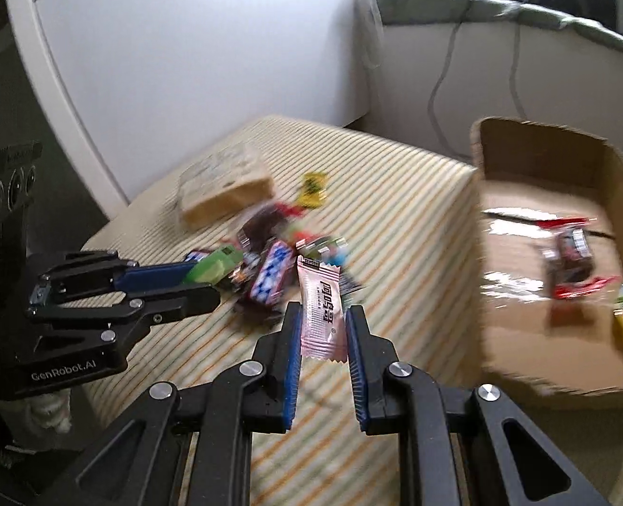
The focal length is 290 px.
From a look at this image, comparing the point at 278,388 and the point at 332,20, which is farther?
the point at 332,20

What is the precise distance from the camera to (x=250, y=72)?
1.484 ft

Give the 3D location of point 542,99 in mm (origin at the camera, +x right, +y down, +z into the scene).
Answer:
(421, -276, 354)

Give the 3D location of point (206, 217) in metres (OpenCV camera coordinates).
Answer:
(-0.114, -0.038, 0.303)

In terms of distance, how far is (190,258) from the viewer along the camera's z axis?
0.25 metres

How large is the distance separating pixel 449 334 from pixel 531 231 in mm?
125

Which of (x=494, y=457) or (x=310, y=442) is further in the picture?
(x=310, y=442)

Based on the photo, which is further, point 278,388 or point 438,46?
point 438,46

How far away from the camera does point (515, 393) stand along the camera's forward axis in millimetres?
103

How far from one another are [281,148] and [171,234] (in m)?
0.19

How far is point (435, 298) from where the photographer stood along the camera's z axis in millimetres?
197

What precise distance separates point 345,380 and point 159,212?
316 millimetres

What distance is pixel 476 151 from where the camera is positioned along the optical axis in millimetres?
201

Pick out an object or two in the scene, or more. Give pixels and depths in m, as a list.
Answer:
- red-dark packet [570,262]: 0.146 m

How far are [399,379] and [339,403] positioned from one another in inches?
4.16

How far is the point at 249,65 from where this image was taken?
1.454ft

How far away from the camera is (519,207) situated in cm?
22.3

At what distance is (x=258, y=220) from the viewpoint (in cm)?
25.5
